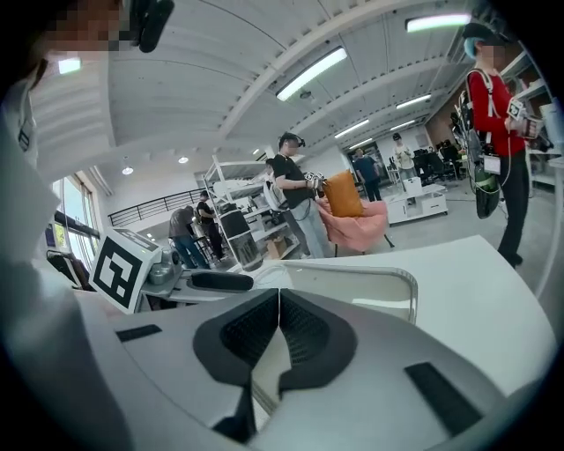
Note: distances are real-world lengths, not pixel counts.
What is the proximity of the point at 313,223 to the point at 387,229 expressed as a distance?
147.9 centimetres

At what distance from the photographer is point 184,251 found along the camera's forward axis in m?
2.272

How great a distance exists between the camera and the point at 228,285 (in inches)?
7.62

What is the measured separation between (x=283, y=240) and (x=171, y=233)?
2115mm

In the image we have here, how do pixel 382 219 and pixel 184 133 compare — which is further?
pixel 184 133

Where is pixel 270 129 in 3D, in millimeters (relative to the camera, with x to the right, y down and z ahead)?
(-293, -2506, 3125)

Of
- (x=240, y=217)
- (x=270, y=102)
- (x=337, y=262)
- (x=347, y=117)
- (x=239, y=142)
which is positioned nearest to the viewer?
(x=337, y=262)

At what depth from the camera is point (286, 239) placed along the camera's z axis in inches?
96.61

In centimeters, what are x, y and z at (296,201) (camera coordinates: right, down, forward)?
(14.6, -21.7, 132.1)

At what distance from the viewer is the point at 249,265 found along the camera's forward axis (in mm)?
468

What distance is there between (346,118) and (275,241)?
464.0 centimetres

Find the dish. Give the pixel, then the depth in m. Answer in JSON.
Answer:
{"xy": [369, 286], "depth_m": 0.187}

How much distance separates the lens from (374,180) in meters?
3.116

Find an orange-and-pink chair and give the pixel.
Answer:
[353, 215]

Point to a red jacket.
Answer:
(493, 120)

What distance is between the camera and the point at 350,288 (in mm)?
207

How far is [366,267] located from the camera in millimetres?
228

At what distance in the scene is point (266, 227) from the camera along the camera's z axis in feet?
7.610

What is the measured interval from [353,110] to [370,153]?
2.495 m
